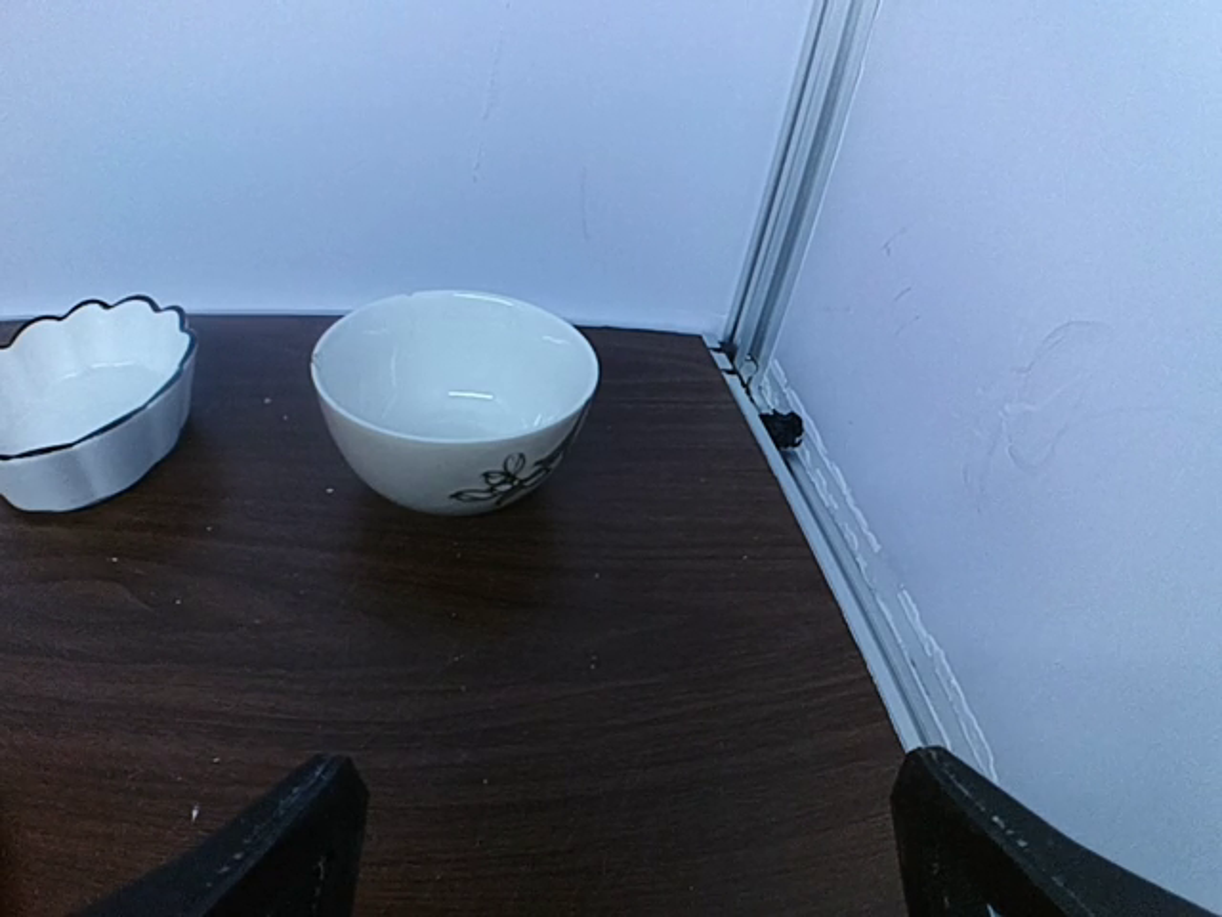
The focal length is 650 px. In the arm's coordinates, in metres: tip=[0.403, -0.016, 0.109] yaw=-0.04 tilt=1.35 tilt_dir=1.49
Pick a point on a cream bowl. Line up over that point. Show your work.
Cream bowl: at (455, 392)
Where the gripper would land: below the picture
Error right in the picture ≈ -0.071 m
Error up in the picture ≈ 0.218 m
Picture right, in the arm's axes = (cos(yaw), sin(yaw)) = (cos(-0.04), sin(-0.04)) = (0.999, -0.040)
Picture up, in the arm's axes = (-sin(yaw), cos(yaw)) = (0.040, 0.999)
Move = error right × picture right + error up × picture up = -0.071 × (0.999, -0.040) + 0.218 × (0.040, 0.999) = (-0.062, 0.221) m
New position = tip + move = (0.403, -0.016) + (-0.062, 0.221) = (0.341, 0.205) m
Length of the move = √((-0.062)² + 0.221²) = 0.230 m
Lined up before the move (within 0.02 m)? 0.230 ≥ 0.02, so no
